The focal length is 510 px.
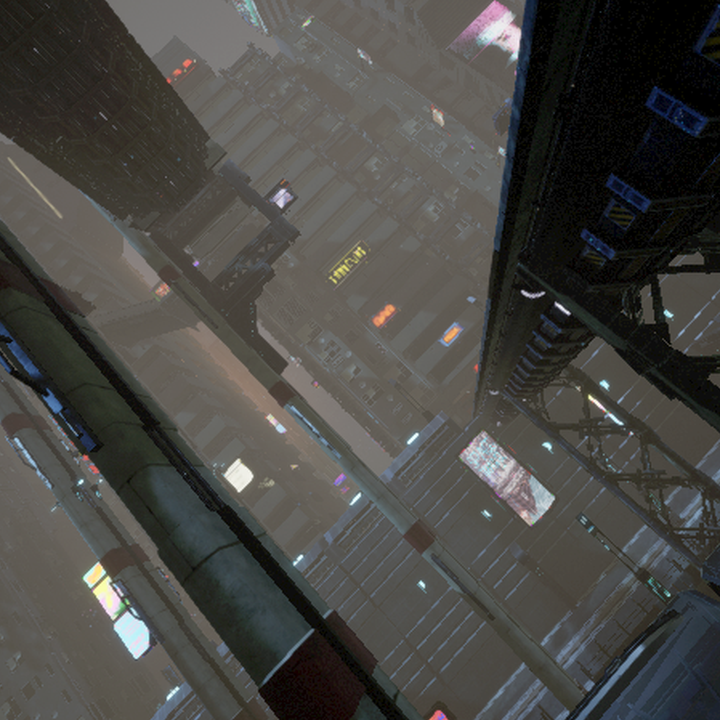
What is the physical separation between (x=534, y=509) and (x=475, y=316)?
18.8 m

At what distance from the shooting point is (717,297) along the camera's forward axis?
109 ft

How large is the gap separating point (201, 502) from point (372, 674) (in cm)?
389

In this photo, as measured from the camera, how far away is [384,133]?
56.9m

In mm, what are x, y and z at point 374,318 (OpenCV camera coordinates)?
(1472, -4007, 47862)

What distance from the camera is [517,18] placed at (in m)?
54.4

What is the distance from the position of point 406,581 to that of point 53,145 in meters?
30.3

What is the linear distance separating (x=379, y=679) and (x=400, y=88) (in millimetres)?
59393

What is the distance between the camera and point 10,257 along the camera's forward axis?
10771 mm

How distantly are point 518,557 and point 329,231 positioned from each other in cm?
3460

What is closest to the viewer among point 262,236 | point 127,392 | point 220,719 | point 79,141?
point 127,392

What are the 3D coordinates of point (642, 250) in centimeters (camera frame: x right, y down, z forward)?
(371, -144, 645)

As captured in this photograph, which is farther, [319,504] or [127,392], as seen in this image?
[319,504]

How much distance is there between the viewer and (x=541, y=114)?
5.19m

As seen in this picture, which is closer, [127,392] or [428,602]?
[127,392]

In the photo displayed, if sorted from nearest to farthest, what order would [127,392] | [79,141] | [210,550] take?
1. [210,550]
2. [127,392]
3. [79,141]

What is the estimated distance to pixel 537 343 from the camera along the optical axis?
41.6 ft

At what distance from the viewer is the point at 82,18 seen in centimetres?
1731

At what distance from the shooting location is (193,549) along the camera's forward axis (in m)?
7.79

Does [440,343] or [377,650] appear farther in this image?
[440,343]

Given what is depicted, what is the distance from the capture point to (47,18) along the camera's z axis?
1550 centimetres

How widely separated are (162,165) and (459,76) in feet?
146

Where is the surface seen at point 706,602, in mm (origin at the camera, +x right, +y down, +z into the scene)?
(7422, 5151, 10790)
